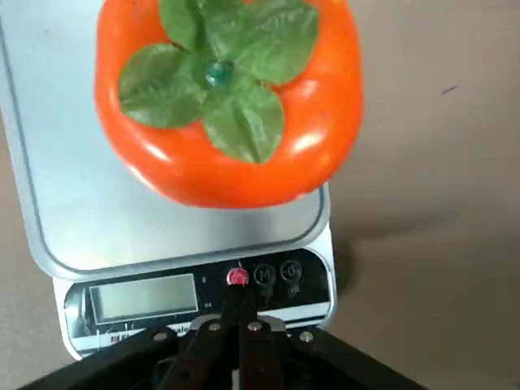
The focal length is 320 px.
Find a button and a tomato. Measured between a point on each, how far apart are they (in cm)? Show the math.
Button: at (237, 277), depth ≈ 17.0 cm
Tomato: at (231, 106), depth ≈ 8.2 cm
Gap across the image ≈ 6.6 cm
Depth gap = 17.0 − 8.2 = 8.8 cm
Distance = √(gap across the image² + depth gap²) = √(6.6² + 8.8²) = 11.0 cm
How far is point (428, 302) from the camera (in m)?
0.201
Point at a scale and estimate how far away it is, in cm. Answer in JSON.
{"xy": [131, 196], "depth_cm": 14.7}
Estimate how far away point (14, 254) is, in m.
0.179
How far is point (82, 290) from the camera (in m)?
0.164
